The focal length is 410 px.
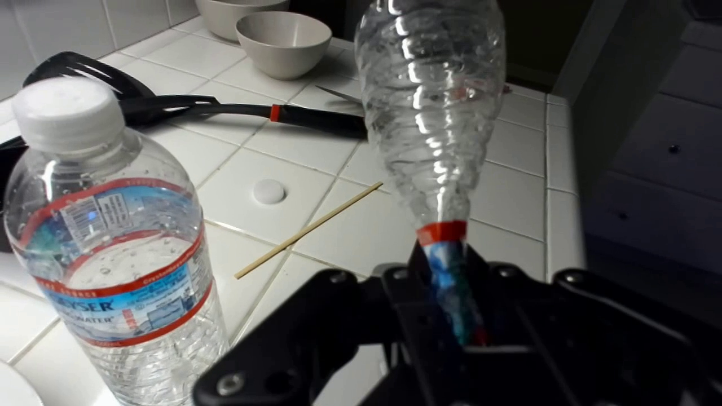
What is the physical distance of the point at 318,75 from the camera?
0.629 meters

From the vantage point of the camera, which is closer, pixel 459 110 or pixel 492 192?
pixel 459 110

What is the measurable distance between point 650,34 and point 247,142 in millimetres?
1381

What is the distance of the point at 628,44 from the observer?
4.630 ft

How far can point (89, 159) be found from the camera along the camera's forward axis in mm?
138

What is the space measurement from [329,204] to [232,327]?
0.155 meters

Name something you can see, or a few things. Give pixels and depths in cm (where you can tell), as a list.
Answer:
- capped water bottle (121,254)
- white cap (269,192): 41.3 cm
- open water bottle (431,107)

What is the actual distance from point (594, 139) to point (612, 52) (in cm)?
33.0

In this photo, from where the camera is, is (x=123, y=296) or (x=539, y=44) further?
(x=539, y=44)

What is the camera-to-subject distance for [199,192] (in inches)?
15.85

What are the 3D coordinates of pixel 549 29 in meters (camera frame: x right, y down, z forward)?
(1.038, -0.991, 2.316)

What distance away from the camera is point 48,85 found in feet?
0.444

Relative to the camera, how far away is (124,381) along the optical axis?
0.202 metres

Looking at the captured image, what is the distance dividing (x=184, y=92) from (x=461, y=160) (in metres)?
0.507

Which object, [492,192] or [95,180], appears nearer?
[95,180]

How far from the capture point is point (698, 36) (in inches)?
42.74

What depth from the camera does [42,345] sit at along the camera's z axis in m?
0.275

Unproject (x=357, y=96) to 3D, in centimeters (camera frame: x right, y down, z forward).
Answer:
(-1.0, -15.8, 59.0)
